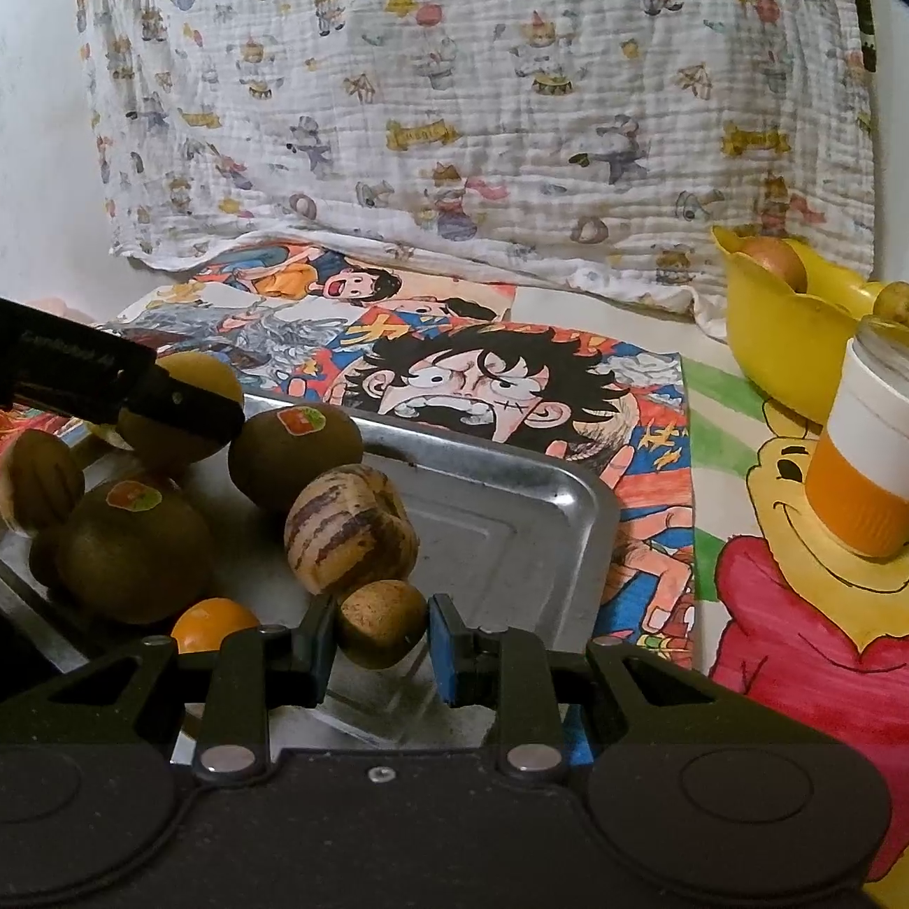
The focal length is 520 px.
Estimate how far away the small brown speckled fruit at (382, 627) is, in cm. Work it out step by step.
Real size ≈ 2.4 cm
Endpoints: (382, 581), (382, 669)
Size in pixels = 669 - 581 = 88 px
Distance = focal length · real size / size in pixels = 520 · 2.4 / 88 = 14.2 cm
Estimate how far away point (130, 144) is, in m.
0.580
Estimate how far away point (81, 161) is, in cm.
67.1
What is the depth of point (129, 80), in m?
0.520
